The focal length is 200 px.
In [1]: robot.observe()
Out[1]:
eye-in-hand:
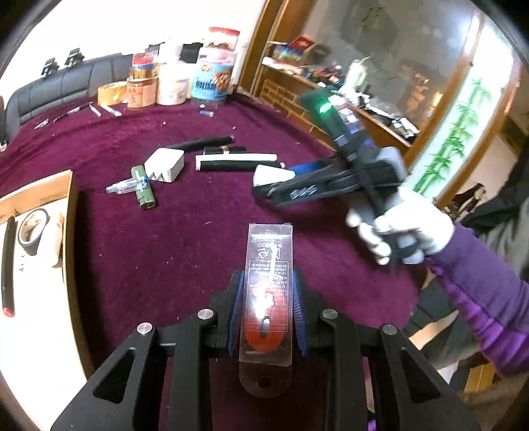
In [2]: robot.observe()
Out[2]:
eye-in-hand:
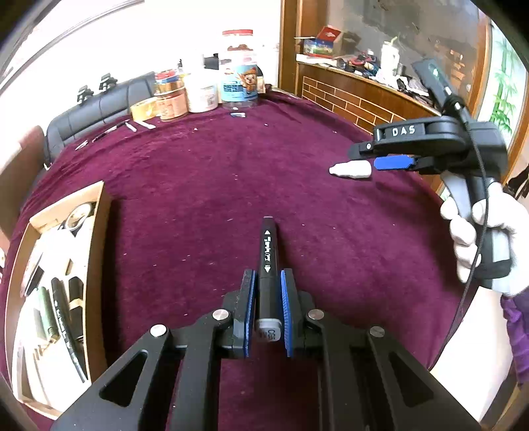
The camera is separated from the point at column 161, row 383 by 43 mm.
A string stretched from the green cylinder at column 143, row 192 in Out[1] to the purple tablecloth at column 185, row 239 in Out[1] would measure 85 mm.
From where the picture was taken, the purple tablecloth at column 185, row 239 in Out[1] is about 210 mm away.
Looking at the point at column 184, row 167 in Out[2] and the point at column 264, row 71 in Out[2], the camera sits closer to the point at column 184, row 167 in Out[2].
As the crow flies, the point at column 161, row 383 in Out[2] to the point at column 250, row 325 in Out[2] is 44 mm.
